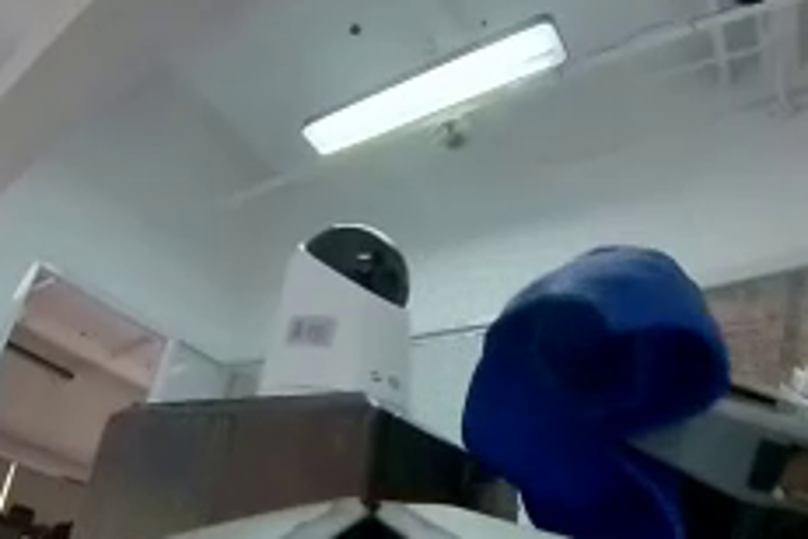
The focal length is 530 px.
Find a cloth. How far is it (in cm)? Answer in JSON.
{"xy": [613, 348], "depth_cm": 15.6}
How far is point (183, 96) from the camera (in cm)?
348.1
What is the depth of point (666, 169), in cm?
266.7
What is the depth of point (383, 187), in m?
3.721
